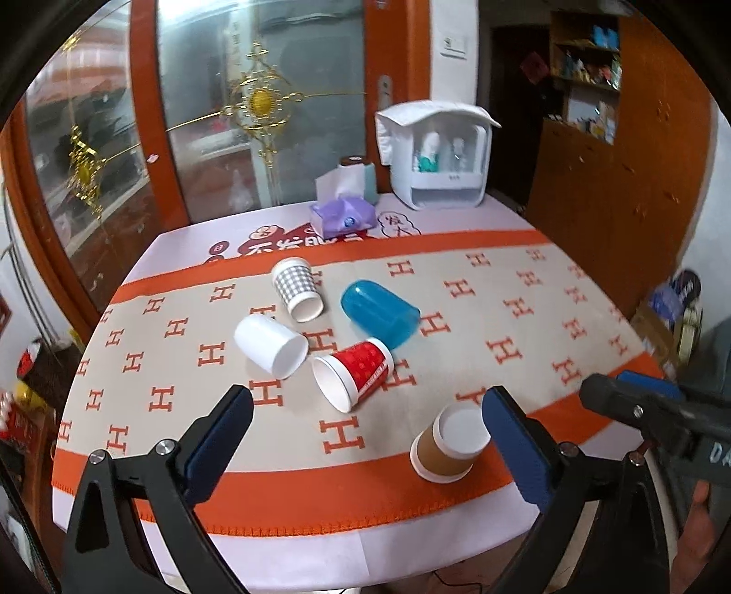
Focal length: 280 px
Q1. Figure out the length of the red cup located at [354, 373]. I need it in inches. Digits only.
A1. 3.8

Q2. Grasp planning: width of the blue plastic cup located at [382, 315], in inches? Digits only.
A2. 2.7

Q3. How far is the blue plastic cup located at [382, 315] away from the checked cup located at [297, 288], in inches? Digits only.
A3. 5.3

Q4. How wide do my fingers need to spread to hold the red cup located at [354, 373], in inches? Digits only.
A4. 2.4

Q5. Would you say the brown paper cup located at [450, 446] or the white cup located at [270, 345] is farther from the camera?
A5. white cup

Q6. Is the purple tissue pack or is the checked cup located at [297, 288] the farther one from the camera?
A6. purple tissue pack

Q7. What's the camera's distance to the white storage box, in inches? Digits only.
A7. 25.8

